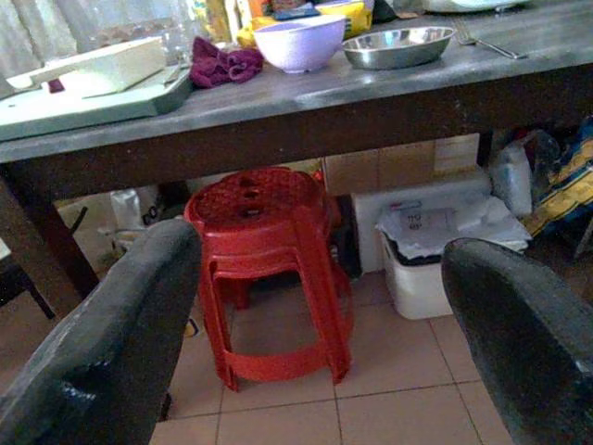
Pixel <161, 51> appears at a camera distance of 661 mm.
Pixel <473, 171> appears at a camera distance of 1068 mm.
Pixel <238, 380> appears at a camera distance of 962 mm.
Pixel <213, 311> appears at a camera distance of 814 mm.
